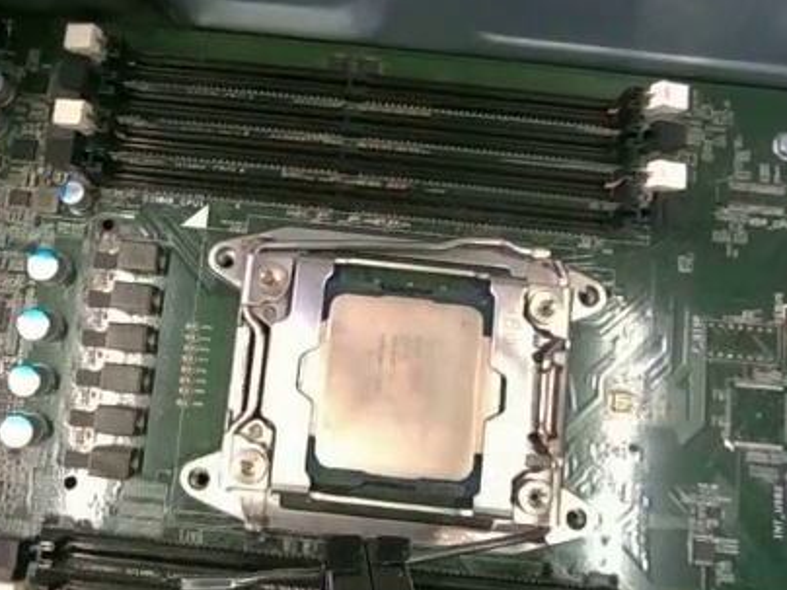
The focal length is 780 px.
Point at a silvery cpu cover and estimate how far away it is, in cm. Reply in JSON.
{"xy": [275, 380], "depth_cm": 19.0}
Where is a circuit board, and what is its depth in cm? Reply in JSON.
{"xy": [750, 380], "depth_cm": 19.6}
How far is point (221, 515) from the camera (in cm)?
19.0
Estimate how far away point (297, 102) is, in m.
0.206
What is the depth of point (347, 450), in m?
0.186
